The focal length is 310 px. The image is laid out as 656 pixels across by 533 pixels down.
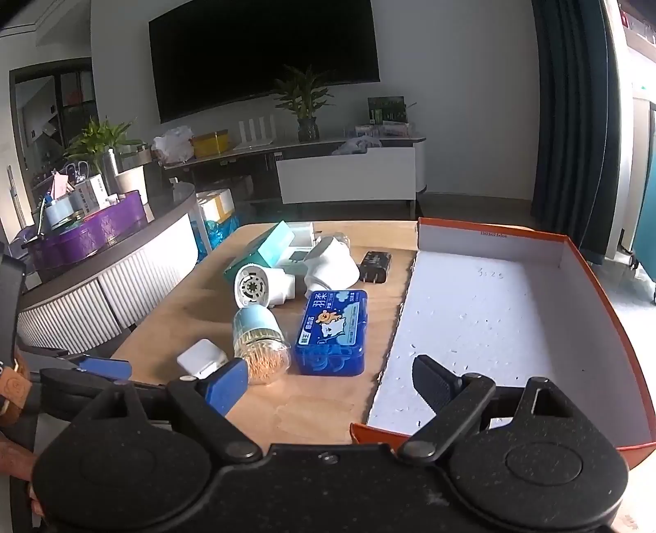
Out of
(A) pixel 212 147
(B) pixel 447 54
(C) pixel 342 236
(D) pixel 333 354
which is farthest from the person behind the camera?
(A) pixel 212 147

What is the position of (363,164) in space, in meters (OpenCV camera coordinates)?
(0.125, -0.480, 1.105)

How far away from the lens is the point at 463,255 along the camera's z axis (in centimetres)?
37.6

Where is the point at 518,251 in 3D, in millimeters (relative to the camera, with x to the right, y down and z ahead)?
(244, -49, 346)

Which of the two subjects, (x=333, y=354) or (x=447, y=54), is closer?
(x=333, y=354)

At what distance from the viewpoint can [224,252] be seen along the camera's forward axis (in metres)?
0.468

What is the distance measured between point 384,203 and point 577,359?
143.7 cm

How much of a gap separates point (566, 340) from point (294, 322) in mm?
274

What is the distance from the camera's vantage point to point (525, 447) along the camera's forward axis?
5.0cm

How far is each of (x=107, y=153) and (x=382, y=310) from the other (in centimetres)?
78.4

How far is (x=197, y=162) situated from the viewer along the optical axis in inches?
51.25

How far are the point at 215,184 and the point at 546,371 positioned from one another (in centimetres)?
159.9

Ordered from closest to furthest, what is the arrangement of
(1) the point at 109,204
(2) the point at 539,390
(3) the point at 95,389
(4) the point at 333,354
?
(2) the point at 539,390 → (3) the point at 95,389 → (4) the point at 333,354 → (1) the point at 109,204

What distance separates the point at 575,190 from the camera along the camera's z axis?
34.68 inches

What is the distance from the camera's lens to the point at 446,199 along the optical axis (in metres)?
1.510

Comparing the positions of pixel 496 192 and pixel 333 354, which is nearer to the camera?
pixel 333 354

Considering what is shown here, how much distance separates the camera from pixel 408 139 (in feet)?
3.640

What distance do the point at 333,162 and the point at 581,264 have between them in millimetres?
1016

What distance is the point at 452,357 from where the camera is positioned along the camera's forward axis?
24.1 centimetres

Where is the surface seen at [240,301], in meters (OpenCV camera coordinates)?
(-0.090, 0.012, 0.295)

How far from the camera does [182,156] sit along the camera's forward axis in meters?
1.339

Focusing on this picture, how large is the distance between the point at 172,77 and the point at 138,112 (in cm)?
37.9

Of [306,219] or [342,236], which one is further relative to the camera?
[306,219]
